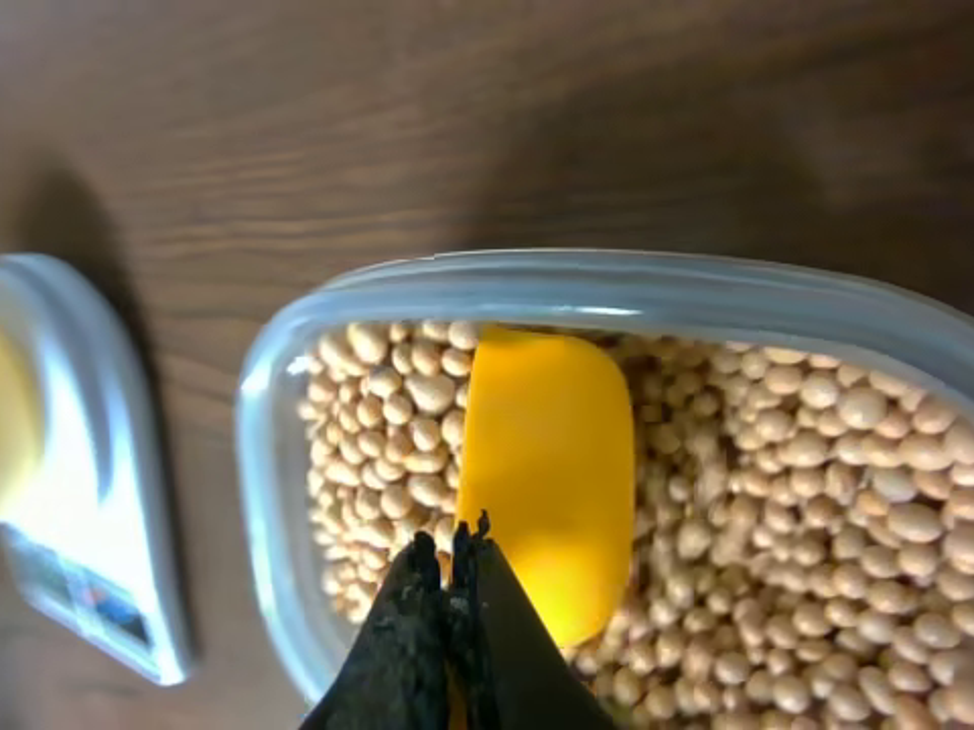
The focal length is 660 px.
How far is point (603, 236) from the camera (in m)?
0.176
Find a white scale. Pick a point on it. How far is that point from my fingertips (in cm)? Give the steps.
Where the fingertips would meet: at (427, 603), depth ≈ 9.5 cm
White scale: at (84, 528), depth ≈ 33.5 cm
Ahead = object depth − fingertip depth = 33.5 − 9.5 = 24.0 cm
Right of the fingertips ≈ -17.6 cm
Down from the fingertips ≈ 5.0 cm
Distance = √(ahead² + right² + down²) = √(24.0² + (-17.6)² + 5.0²) = 30.2 cm
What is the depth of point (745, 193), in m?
0.155
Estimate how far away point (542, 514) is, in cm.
11.1
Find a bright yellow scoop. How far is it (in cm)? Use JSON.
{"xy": [548, 414], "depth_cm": 11.7}
